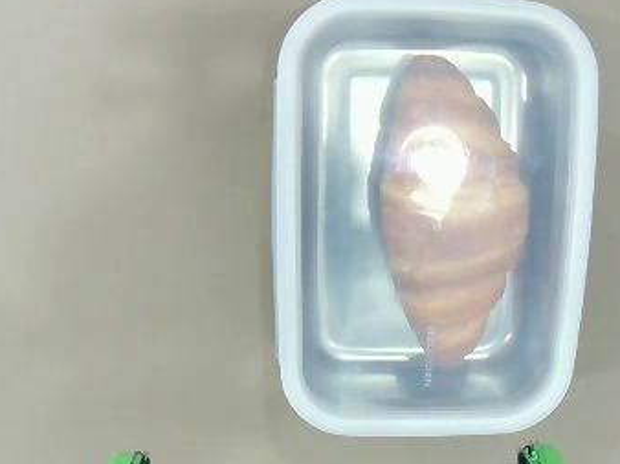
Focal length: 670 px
How wide is the croissant at pixel (450, 200), so I know how far to open the claw? Roughly is fine. Reply in plain English.

A gripper closing on the croissant at pixel (450, 200) needs an opening of about 7 centimetres.

What would the croissant at pixel (450, 200) measure tip to tip? Roughly is fine. Reply in plain English.

Along its longest axis, the croissant at pixel (450, 200) measures 13 centimetres.

